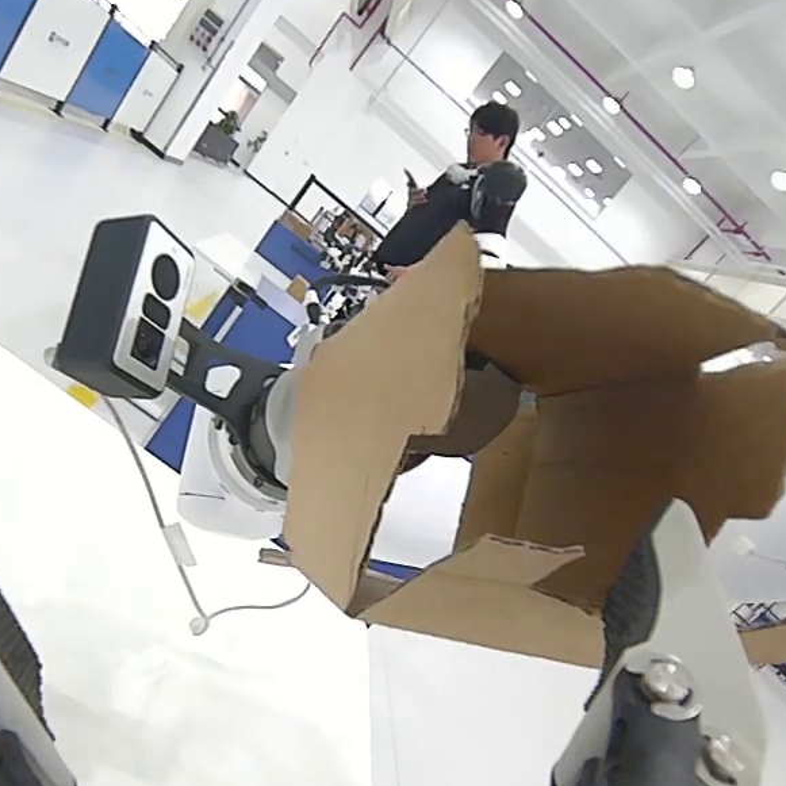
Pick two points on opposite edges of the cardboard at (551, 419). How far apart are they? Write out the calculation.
Actual size ≈ 9.0 cm
Edges: (505, 648), (582, 273)
Apparent size = √((582 − 505)² + (648 − 273)²) = 383 px
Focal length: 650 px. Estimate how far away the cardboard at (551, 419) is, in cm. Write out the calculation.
Depth = focal length × actual size / apparent size = 650 × 9.0 / 383 = 15.3 cm
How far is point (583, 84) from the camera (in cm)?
627.1
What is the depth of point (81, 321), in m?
0.247
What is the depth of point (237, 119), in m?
6.572
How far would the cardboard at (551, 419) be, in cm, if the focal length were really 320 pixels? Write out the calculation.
Depth = focal length × actual size / apparent size = 320 × 9.0 / 383 = 7.5 cm
